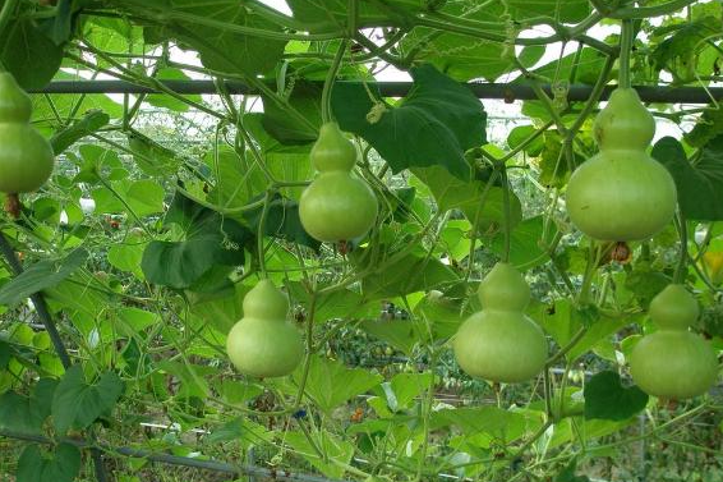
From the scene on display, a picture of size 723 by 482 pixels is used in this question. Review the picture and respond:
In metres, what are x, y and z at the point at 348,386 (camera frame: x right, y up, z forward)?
(-0.02, -0.27, 1.52)

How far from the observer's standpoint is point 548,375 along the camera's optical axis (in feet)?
4.04

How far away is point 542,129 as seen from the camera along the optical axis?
87cm

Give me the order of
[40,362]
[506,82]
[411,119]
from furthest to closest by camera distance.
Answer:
[40,362]
[506,82]
[411,119]

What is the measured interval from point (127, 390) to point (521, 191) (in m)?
1.90

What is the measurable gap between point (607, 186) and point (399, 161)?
0.78 feet

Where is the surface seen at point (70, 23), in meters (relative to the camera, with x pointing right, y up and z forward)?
(-0.27, 0.21, 0.77)

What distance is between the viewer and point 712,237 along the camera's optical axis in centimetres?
117

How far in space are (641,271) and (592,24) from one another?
41cm

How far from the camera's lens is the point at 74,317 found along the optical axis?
5.98 feet

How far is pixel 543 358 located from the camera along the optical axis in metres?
0.73

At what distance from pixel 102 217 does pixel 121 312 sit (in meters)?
0.38

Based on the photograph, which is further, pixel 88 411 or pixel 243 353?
pixel 88 411

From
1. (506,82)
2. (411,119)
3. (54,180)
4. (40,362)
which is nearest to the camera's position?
(411,119)

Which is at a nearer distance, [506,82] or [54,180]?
[506,82]

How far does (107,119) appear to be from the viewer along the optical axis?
1.19 m

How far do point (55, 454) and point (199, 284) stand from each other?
79cm

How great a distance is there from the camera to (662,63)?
35.5 inches

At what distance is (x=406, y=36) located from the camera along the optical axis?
978mm

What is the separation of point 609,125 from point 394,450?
45.2 inches

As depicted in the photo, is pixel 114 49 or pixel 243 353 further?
pixel 114 49

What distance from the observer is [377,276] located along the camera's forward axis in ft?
3.97

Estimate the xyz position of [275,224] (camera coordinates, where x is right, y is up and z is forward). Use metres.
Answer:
(-0.12, 0.02, 1.12)
